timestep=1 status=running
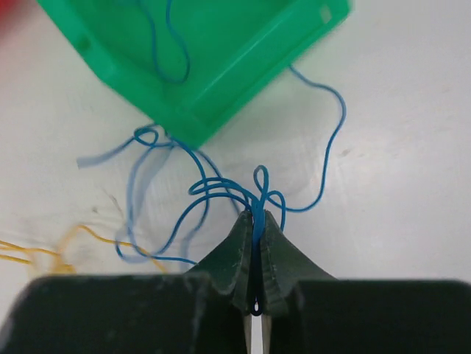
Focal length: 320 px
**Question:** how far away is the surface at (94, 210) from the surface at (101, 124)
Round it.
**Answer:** about 6 centimetres

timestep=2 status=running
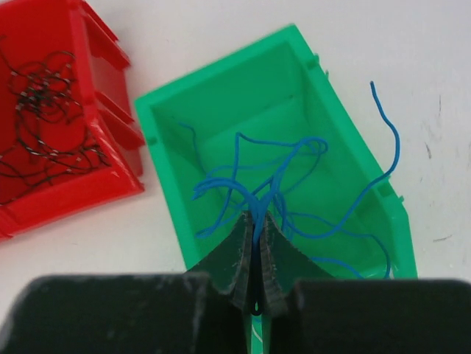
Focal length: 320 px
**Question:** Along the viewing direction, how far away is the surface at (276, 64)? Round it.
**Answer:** about 22 centimetres

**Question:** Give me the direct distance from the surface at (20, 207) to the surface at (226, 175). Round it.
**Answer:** about 16 centimetres

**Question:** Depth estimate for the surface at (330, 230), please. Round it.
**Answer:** about 24 centimetres

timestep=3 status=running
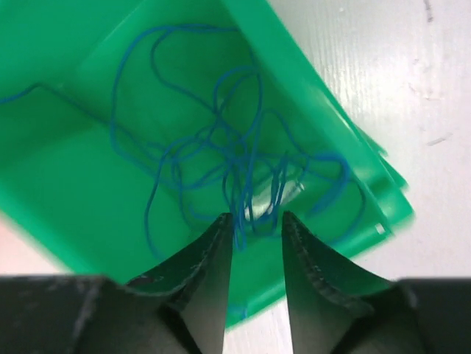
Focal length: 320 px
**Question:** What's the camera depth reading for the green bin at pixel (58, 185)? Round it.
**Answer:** about 14 centimetres

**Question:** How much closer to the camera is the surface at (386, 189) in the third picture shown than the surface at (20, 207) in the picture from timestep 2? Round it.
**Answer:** 16 centimetres

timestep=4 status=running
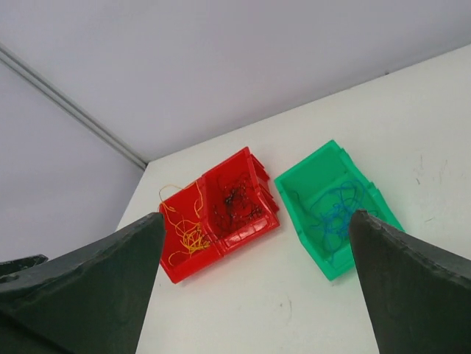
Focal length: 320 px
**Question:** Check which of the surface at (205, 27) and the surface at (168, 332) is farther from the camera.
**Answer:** the surface at (205, 27)

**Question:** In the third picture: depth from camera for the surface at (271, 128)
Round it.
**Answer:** about 18 centimetres

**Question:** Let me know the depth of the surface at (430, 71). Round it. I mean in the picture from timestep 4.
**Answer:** about 57 centimetres

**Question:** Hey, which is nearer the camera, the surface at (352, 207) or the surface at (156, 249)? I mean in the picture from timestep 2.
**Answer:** the surface at (352, 207)

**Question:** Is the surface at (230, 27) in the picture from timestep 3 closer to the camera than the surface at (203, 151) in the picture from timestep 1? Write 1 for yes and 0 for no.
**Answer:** 1

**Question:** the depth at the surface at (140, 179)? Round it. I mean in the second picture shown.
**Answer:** about 29 centimetres

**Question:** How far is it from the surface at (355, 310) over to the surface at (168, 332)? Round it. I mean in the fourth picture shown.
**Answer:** about 35 centimetres

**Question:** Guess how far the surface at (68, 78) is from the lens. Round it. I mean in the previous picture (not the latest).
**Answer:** about 17 centimetres

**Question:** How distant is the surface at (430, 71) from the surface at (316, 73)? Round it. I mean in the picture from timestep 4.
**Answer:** about 23 centimetres

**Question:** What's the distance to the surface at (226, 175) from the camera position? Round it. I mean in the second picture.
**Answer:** about 27 centimetres

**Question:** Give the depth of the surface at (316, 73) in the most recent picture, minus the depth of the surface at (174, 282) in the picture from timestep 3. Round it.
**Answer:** 63 centimetres

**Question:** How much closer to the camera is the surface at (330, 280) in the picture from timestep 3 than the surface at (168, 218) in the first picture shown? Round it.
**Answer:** 16 centimetres

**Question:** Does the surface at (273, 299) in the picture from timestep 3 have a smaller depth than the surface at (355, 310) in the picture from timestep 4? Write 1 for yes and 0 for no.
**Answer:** 1

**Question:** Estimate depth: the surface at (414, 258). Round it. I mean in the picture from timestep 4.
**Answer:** about 8 centimetres

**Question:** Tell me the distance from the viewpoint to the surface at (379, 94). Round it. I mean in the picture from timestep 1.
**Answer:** about 21 centimetres

